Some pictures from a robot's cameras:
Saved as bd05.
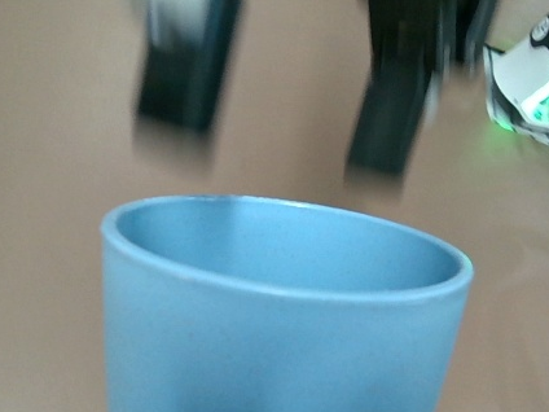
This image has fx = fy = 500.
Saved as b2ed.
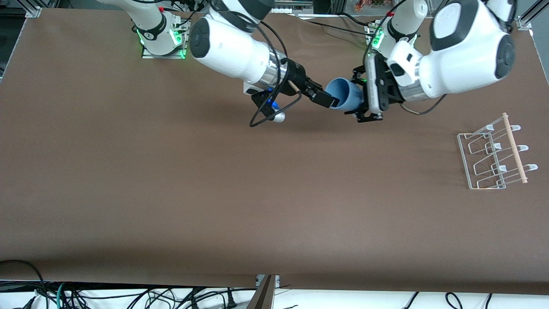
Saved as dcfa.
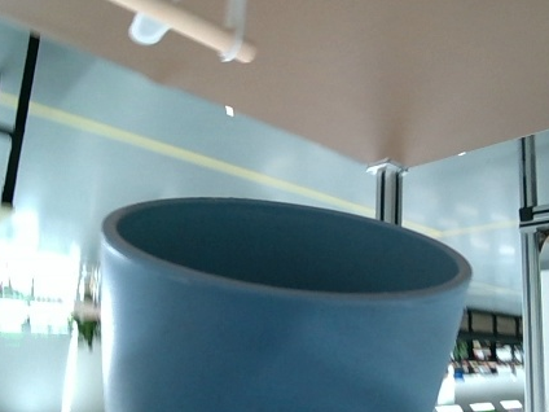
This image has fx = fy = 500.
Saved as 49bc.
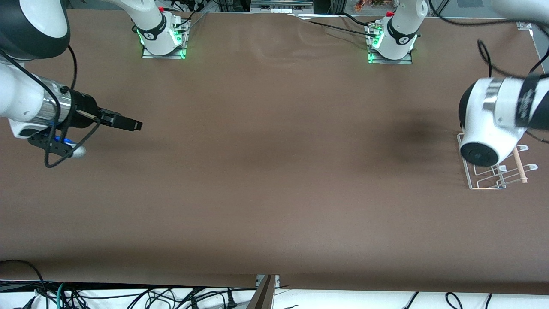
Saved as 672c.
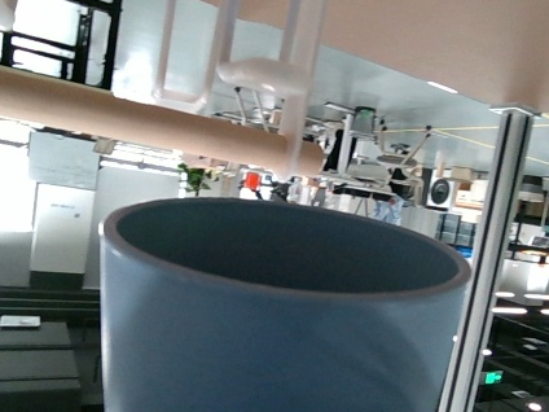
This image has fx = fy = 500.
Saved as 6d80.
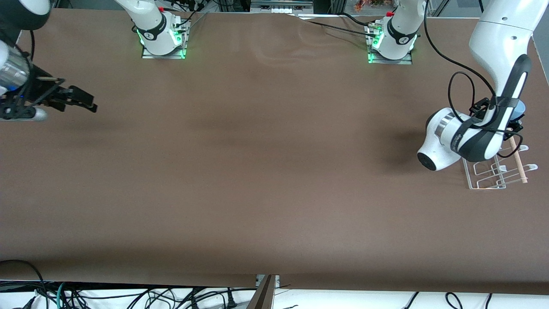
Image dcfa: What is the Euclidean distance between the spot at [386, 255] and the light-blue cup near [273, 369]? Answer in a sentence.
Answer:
From the spot at [386, 255] to the light-blue cup near [273, 369] it is 6.1 cm.
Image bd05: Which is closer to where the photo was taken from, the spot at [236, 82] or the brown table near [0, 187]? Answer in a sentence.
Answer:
Checking the spot at [236, 82] against the brown table near [0, 187], the one with less depth is the brown table near [0, 187].
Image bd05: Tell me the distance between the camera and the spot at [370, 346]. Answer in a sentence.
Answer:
The distance from the camera to the spot at [370, 346] is 8.0 cm.
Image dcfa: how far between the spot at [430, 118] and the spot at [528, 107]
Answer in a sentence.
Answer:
The segment joining the spot at [430, 118] and the spot at [528, 107] has a length of 13.5 cm.
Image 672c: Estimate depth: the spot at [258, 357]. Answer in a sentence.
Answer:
Looking through the camera, the spot at [258, 357] is about 7.6 cm away.
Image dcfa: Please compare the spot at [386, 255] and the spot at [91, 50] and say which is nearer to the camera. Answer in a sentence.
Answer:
Between the spot at [386, 255] and the spot at [91, 50], the one more in the foreground is the spot at [386, 255].
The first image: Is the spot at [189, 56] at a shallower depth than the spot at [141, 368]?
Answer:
no
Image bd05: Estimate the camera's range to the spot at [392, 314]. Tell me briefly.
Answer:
The spot at [392, 314] is at a depth of 7.9 cm.
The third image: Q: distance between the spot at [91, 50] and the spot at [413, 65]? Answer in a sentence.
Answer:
Going straight from the spot at [91, 50] to the spot at [413, 65] covers 39.3 cm.
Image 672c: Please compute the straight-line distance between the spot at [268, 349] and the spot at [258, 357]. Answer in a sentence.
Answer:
Going straight from the spot at [268, 349] to the spot at [258, 357] covers 0.2 cm.
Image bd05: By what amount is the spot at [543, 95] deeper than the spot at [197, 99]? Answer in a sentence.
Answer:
The spot at [543, 95] sits deeper in the scene than the spot at [197, 99], by 68.6 cm.
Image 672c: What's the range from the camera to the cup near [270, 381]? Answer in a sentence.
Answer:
The distance between the lens and the cup near [270, 381] is 7.7 cm.
